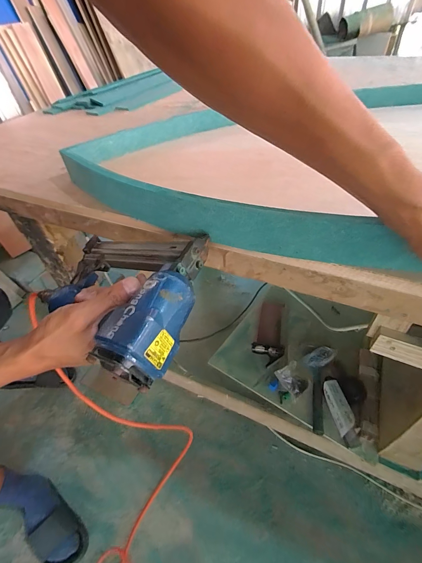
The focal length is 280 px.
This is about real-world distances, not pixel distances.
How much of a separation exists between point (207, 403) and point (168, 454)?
206 millimetres

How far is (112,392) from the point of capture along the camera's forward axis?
105.3cm

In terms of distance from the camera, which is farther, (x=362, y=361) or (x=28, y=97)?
(x=28, y=97)

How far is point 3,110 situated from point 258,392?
3.555 ft

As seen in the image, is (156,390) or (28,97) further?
(28,97)

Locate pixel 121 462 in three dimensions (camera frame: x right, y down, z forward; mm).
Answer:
(-284, 577, 902)

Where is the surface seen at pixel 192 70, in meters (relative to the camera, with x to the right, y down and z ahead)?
(-0.012, -0.138, 0.185)

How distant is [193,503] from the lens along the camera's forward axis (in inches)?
31.59

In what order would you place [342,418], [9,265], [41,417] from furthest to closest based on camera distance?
[9,265]
[41,417]
[342,418]

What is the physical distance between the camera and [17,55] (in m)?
1.462

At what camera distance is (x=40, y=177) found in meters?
0.504

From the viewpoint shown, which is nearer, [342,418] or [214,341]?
[342,418]

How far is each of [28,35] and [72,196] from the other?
173.6cm

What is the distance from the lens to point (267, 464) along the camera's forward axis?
0.853 meters

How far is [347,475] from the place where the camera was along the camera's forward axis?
81.9 centimetres

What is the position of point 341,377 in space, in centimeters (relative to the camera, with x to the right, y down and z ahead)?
(37.0, 27.4, 80.3)

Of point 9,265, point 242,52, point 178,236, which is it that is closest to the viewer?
point 242,52

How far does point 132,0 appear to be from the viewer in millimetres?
163

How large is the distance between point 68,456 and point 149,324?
3.143ft

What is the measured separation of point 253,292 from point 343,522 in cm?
84.2

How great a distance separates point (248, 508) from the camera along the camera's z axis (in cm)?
77.4

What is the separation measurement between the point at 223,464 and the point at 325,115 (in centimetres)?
95.9

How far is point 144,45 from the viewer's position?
189 millimetres
